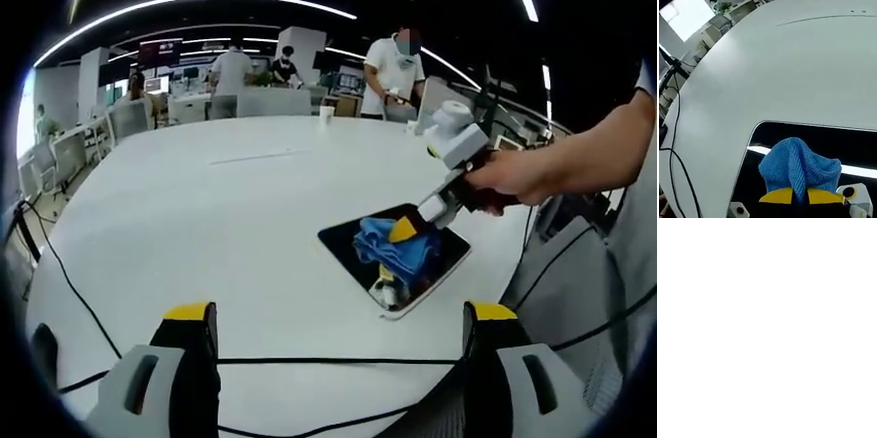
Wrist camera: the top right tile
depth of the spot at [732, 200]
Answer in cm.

15.2 centimetres.

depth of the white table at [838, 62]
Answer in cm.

19.7 centimetres.

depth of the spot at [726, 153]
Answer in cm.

20.5 centimetres.

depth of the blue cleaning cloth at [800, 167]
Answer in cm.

10.1 centimetres.

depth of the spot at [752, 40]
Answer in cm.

42.8 centimetres.

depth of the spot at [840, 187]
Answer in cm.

9.9 centimetres.

